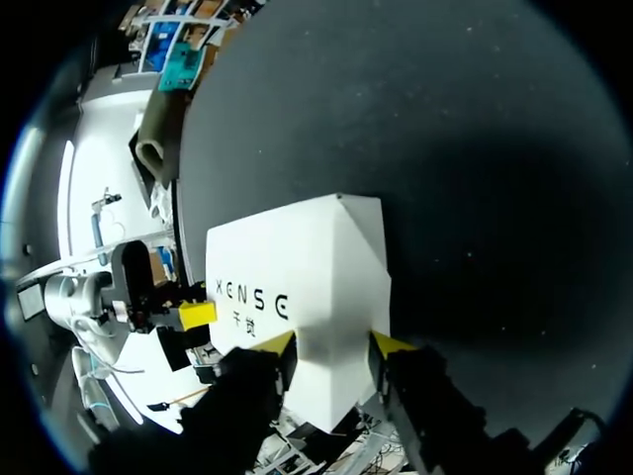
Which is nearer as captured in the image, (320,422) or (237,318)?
(320,422)

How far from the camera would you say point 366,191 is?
134mm

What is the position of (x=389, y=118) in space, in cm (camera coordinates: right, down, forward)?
(3.8, -8.7, 11.0)

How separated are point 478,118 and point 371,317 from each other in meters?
0.13

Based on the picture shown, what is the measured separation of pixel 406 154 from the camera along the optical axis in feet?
0.36

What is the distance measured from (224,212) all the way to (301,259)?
10.31 inches

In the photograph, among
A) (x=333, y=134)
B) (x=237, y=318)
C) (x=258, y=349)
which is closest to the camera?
(x=258, y=349)

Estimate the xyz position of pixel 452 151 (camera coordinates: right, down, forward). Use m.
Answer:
(0.068, -0.056, 0.091)

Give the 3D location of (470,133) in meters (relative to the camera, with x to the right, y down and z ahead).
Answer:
(0.077, -0.066, 0.080)

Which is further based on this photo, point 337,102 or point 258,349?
point 337,102

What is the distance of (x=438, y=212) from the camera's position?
0.10 metres

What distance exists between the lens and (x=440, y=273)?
0.11m

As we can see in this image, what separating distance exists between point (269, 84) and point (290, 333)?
26.3cm

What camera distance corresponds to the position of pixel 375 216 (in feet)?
0.39

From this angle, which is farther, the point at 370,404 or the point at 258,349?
the point at 370,404

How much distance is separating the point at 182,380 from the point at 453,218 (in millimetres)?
3533

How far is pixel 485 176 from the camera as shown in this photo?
0.269 ft

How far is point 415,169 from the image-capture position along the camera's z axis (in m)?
0.11

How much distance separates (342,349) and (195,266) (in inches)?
24.14

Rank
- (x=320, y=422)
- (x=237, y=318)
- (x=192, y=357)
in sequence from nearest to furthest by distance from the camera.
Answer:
(x=320, y=422) → (x=237, y=318) → (x=192, y=357)

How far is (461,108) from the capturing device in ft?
0.26

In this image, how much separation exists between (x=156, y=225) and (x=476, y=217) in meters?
3.13

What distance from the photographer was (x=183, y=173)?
561 millimetres
